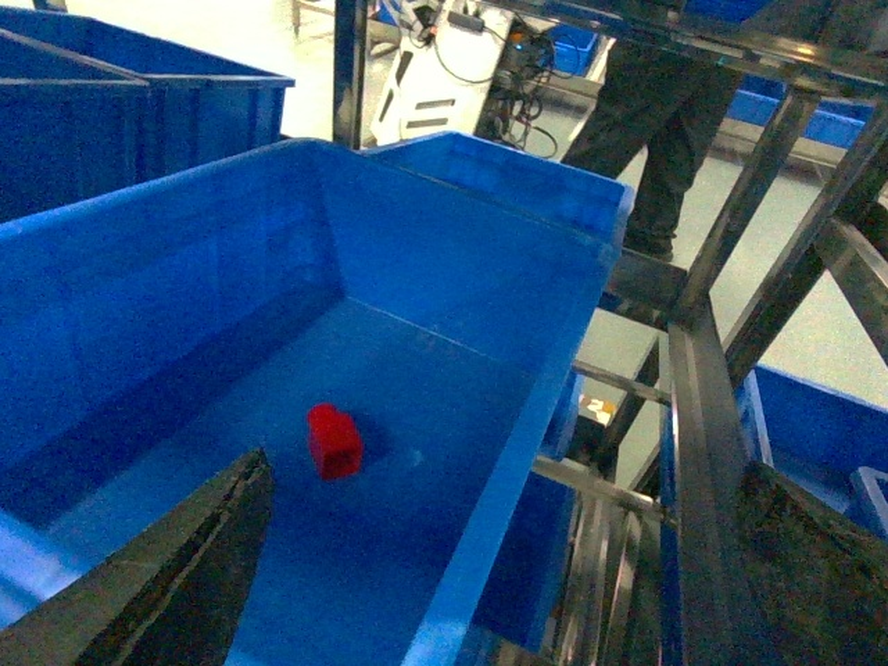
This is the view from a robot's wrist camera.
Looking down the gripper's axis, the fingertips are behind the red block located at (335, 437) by 10 inches.
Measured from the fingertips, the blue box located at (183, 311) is 17 inches away.
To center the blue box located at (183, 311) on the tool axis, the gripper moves 9 inches to the left and 6 inches down.
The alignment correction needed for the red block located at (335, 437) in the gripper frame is 4 inches to the left and 8 inches down.
